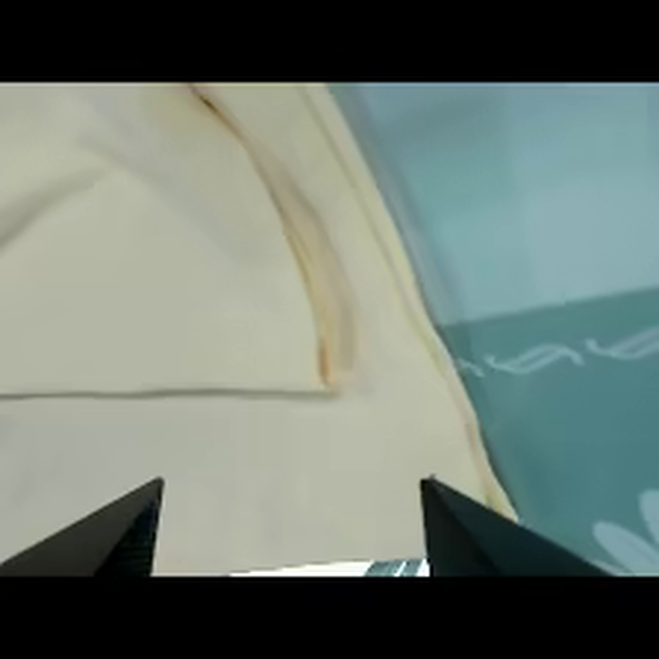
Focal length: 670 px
<question>What's the camera depth reading for the spot at pixel (481, 375)? A rough figure will do.</question>
<answer>26 cm</answer>
<question>Is distance camera to the spot at pixel (166, 163) smaller than 50 cm? (Y/N)</question>
<answer>Y</answer>
<question>Tell me the distance from the viewpoint to the spot at pixel (304, 375). A rough figure will do.</question>
<answer>31 cm</answer>
